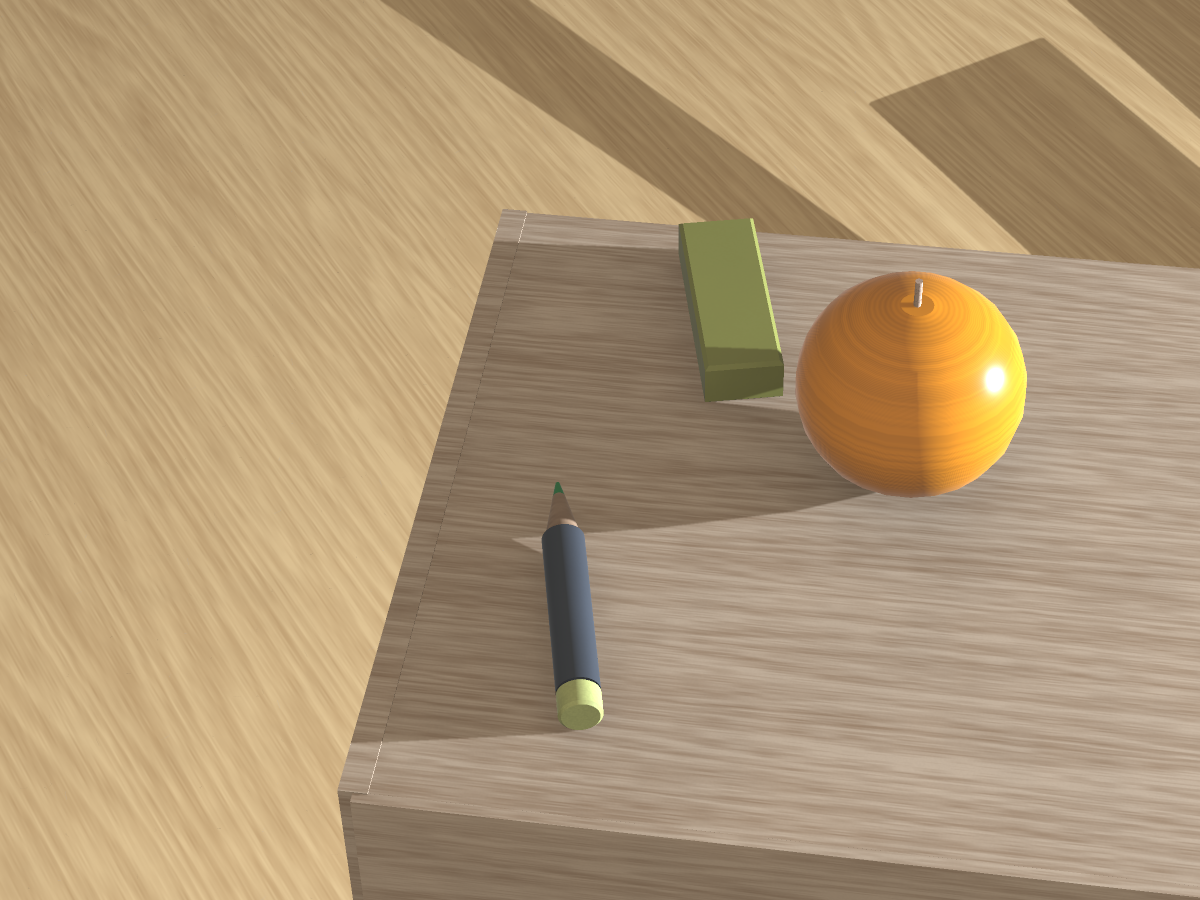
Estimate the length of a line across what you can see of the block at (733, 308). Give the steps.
Real span ≈ 2.9 cm
Edges: (690, 316), (770, 302)
Span in the image = √((770 − 690)² + (316 − 302)²) = 81 px
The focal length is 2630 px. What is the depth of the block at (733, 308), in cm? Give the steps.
Depth = focal length × real span / span in the image = 2630 × 2.9 / 81 = 94.2 cm
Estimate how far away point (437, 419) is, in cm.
303.9
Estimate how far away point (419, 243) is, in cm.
326.5
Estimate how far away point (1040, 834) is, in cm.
79.3
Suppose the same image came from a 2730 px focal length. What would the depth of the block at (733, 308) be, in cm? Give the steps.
Depth = focal length × real span / span in the image = 2730 × 2.9 / 81 = 97.7 cm
